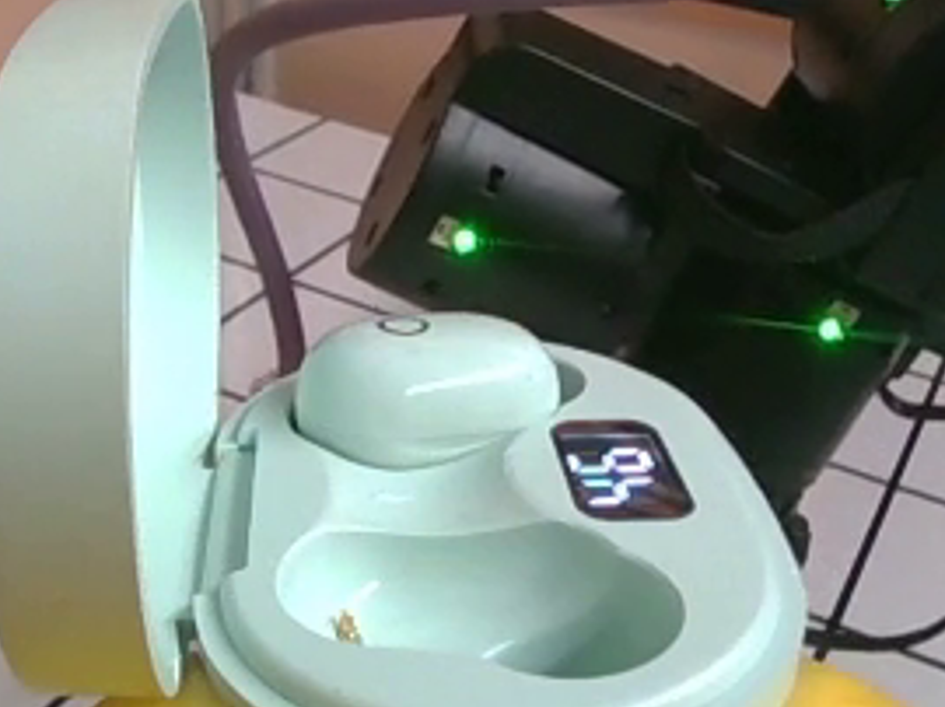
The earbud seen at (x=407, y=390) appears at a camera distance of 104 millimeters.
